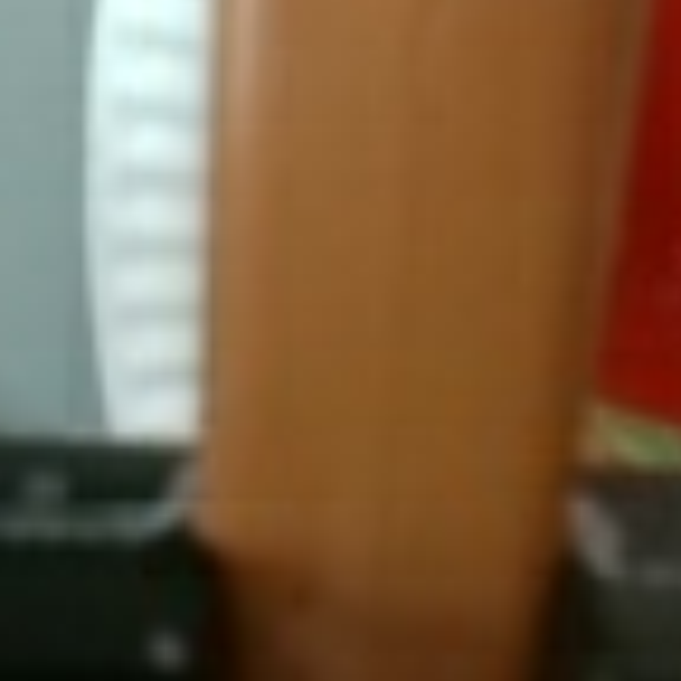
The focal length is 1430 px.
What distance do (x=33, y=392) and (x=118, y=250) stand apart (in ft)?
0.181

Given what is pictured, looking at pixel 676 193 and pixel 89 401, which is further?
pixel 89 401

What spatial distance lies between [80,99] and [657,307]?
11.4 centimetres

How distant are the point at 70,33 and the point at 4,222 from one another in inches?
1.40

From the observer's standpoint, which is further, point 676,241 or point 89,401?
point 89,401

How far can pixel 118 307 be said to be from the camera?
192mm

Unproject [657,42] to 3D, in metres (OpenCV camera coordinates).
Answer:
(0.028, -0.026, 0.127)

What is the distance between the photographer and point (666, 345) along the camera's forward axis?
134 millimetres

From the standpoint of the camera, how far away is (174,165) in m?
0.185

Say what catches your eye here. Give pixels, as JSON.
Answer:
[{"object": "toast", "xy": [420, 222]}]

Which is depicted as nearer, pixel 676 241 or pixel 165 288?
pixel 676 241

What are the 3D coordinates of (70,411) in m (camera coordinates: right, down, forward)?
(-0.044, 0.012, 0.231)

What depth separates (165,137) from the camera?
184mm

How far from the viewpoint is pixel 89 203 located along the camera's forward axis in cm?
19.1

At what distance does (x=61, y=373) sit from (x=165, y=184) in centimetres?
5.7

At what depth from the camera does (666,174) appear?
130mm

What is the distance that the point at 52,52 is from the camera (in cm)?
22.0

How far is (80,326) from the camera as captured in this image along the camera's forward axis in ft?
0.743
